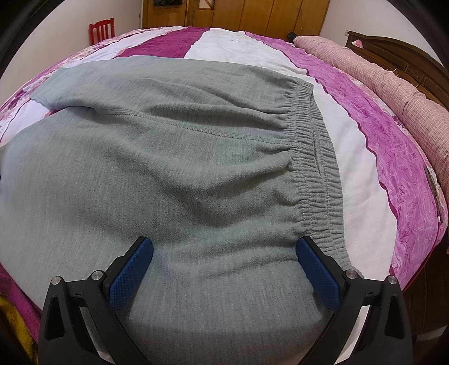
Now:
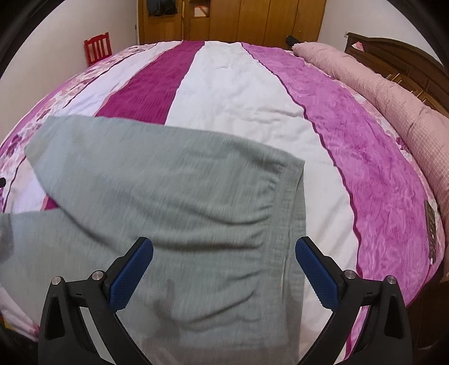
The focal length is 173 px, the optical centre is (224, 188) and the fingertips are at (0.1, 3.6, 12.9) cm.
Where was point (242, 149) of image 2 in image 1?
[258, 71]
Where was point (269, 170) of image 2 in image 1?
[283, 86]
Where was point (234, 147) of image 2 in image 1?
[250, 70]
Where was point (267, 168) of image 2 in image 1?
[281, 84]
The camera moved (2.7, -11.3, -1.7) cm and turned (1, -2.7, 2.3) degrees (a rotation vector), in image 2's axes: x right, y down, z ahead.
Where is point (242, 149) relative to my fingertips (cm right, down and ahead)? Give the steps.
In image 1: (258, 71)
Lens distortion: too large to triangulate
Depth: about 21.9 cm
Right of the camera = (x - centre x) * depth / focal length = (242 - 224) * 21.9 / 173 = 2.3 cm
Down from the camera = (y - centre y) * depth / focal length = (149 - 188) * 21.9 / 173 = -4.9 cm
From the fingertips = (right, down, depth) - fingertips = (2.3, -4.9, 21.9) - (0.1, 3.6, 12.9) = (2.2, -8.5, 9.0) cm
Between the fingers? no
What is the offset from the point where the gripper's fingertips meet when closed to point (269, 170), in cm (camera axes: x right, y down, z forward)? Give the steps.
In image 1: (283, 86)
Lens distortion: too large to triangulate
Depth: about 20.6 cm
Right of the camera = (x - centre x) * depth / focal length = (269 - 224) * 20.6 / 173 = 5.4 cm
Down from the camera = (y - centre y) * depth / focal length = (170 - 188) * 20.6 / 173 = -2.1 cm
From the fingertips = (right, down, depth) - fingertips = (5.4, -2.1, 20.6) - (0.1, 3.6, 12.9) = (5.3, -5.7, 7.7) cm
Between the fingers? no
